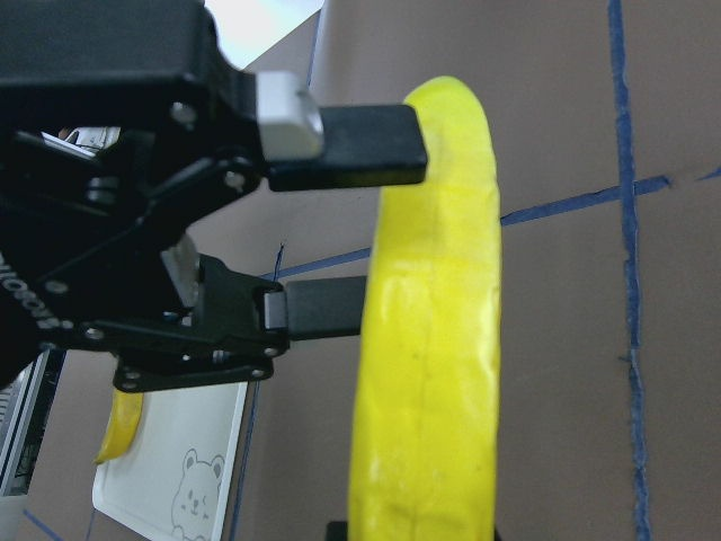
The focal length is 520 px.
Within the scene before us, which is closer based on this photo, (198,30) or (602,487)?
(198,30)

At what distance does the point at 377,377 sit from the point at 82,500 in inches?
36.00

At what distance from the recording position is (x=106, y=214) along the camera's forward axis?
0.157 meters

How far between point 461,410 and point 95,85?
0.114m

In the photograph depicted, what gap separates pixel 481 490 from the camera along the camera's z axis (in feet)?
0.402

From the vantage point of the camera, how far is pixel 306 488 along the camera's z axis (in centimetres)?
47.7

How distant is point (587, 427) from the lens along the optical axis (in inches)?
12.45

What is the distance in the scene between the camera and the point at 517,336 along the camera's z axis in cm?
36.8

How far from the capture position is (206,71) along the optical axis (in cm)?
12.2

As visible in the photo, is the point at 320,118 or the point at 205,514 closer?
the point at 320,118

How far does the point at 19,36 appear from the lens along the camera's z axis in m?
0.118

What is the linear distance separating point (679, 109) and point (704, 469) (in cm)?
21.6

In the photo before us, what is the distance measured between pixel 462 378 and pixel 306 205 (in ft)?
1.660

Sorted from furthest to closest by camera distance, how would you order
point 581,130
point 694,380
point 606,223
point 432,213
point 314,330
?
1. point 581,130
2. point 606,223
3. point 694,380
4. point 314,330
5. point 432,213

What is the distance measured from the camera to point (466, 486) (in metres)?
0.122

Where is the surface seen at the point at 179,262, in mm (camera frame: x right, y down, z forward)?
(-66, -2, 188)

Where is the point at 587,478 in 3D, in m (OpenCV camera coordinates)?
(0.133, 0.124, 0.308)

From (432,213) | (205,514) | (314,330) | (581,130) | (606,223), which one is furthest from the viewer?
(205,514)

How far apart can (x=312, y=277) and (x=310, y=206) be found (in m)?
0.094

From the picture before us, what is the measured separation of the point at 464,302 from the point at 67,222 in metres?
0.119

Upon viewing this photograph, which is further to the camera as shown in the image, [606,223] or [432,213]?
[606,223]

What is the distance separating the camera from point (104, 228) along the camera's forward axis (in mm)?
160

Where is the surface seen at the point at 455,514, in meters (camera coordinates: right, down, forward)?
(0.022, 0.057, 0.121)
